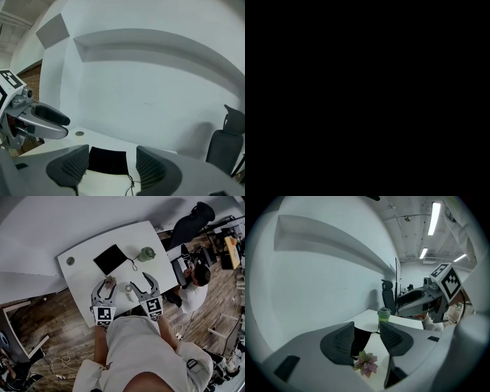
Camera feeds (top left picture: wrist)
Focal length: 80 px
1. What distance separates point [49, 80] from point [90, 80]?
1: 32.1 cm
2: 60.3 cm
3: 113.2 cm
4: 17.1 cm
1
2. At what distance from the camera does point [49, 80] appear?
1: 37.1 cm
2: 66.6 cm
1
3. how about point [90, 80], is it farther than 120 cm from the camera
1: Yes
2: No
2
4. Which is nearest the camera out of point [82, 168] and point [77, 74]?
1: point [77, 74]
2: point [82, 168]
2
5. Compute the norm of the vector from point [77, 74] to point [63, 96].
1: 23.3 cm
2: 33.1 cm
1
